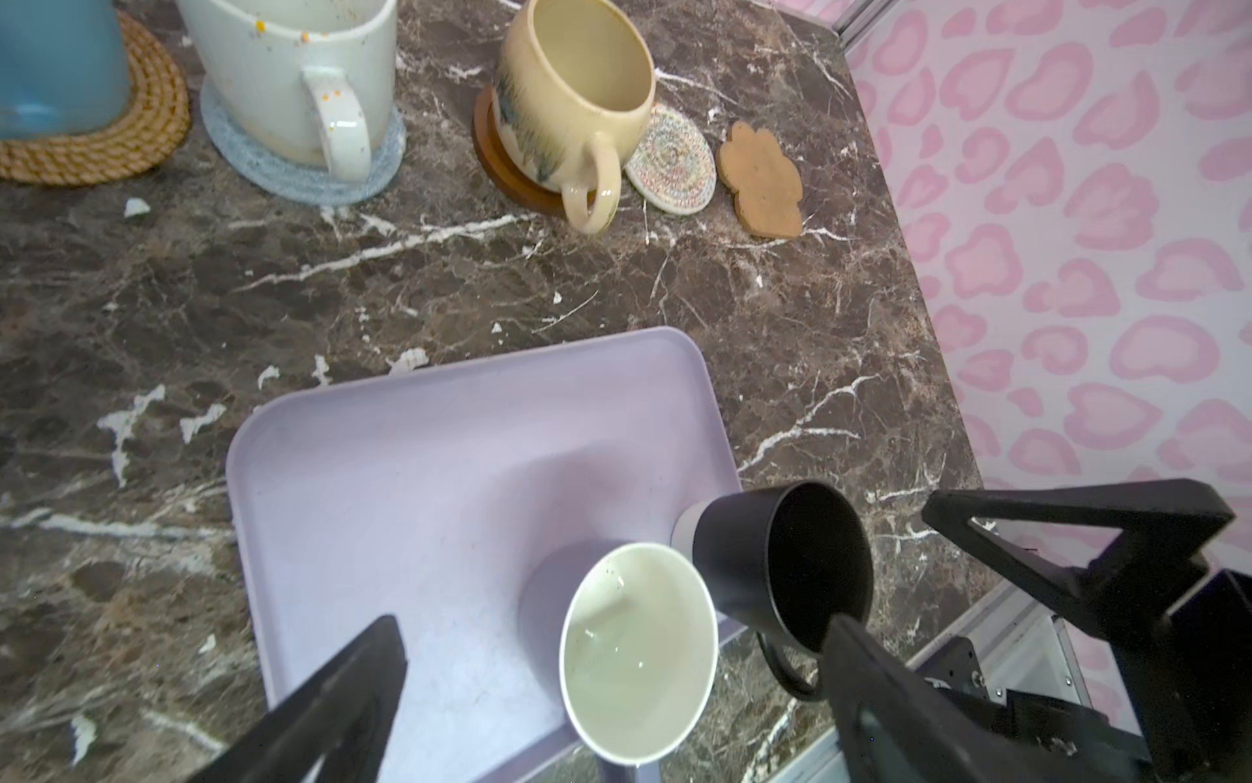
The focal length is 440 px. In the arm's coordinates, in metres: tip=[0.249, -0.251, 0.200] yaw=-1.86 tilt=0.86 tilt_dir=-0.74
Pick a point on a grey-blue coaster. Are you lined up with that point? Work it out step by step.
Grey-blue coaster: at (302, 183)
Spot straight below the gripper: (456, 573)
Gap right in the picture ≈ -0.107 m
Gap up in the picture ≈ 0.206 m
Picture right, in the arm's axes = (cos(yaw), sin(yaw)) = (cos(-1.86), sin(-1.86)) = (-0.285, -0.958)
Picture up, in the arm's axes = (-sin(yaw), cos(yaw)) = (0.958, -0.285)
Move = gap right × picture right + gap up × picture up = -0.107 × (-0.285, -0.958) + 0.206 × (0.958, -0.285) = (0.228, 0.044) m
Goal = tip + move = (0.249, -0.251) + (0.228, 0.044) = (0.477, -0.207) m
Distance to move = √(0.228² + 0.044²) = 0.232 m
Lined up (within 0.02 m)? 0.232 ≥ 0.02, so no
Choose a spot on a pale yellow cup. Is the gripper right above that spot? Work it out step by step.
Pale yellow cup: at (584, 66)
Spot straight below the gripper: (456, 573)
Gap right in the picture ≈ 0.046 m
Gap up in the picture ≈ 0.311 m
Picture right, in the arm's axes = (cos(yaw), sin(yaw)) = (cos(-1.86), sin(-1.86)) = (-0.285, -0.958)
Picture up, in the arm's axes = (-sin(yaw), cos(yaw)) = (0.958, -0.285)
Move = gap right × picture right + gap up × picture up = 0.046 × (-0.285, -0.958) + 0.311 × (0.958, -0.285) = (0.285, -0.133) m
Goal = tip + move = (0.249, -0.251) + (0.285, -0.133) = (0.534, -0.384) m
Distance to move = √(0.285² + (-0.133)²) = 0.315 m
Lined up (within 0.02 m)? 0.315 ≥ 0.02, so no
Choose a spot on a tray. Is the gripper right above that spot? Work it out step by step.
Tray: at (411, 485)
Spot straight below the gripper: (456, 573)
Gap right in the picture ≈ -0.029 m
Gap up in the picture ≈ 0.046 m
Picture right, in the arm's axes = (cos(yaw), sin(yaw)) = (cos(-1.86), sin(-1.86)) = (-0.285, -0.958)
Picture up, in the arm's axes = (-sin(yaw), cos(yaw)) = (0.958, -0.285)
Move = gap right × picture right + gap up × picture up = -0.029 × (-0.285, -0.958) + 0.046 × (0.958, -0.285) = (0.052, 0.015) m
Goal = tip + move = (0.249, -0.251) + (0.052, 0.015) = (0.301, -0.236) m
Distance to move = √(0.052² + 0.015²) = 0.054 m
Lined up (within 0.02 m)? 0.054 ≥ 0.02, so no
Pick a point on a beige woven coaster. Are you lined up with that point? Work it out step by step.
Beige woven coaster: at (102, 156)
Spot straight below the gripper: (456, 573)
Gap right in the picture ≈ -0.191 m
Gap up in the picture ≈ 0.192 m
Picture right, in the arm's axes = (cos(yaw), sin(yaw)) = (cos(-1.86), sin(-1.86)) = (-0.285, -0.958)
Picture up, in the arm's axes = (-sin(yaw), cos(yaw)) = (0.958, -0.285)
Move = gap right × picture right + gap up × picture up = -0.191 × (-0.285, -0.958) + 0.192 × (0.958, -0.285) = (0.238, 0.128) m
Goal = tip + move = (0.249, -0.251) + (0.238, 0.128) = (0.487, -0.123) m
Distance to move = √(0.238² + 0.128²) = 0.270 m
Lined up (within 0.02 m)? 0.270 ≥ 0.02, so no
